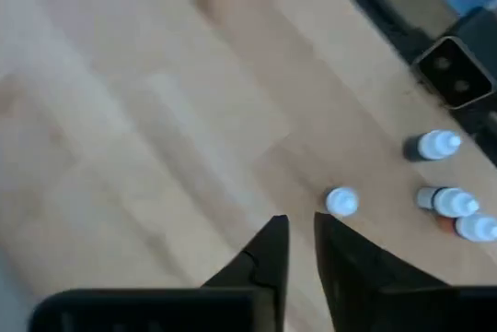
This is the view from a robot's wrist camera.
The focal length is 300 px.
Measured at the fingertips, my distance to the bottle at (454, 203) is 112 millimetres.
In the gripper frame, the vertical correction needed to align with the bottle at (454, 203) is 21 millimetres down.
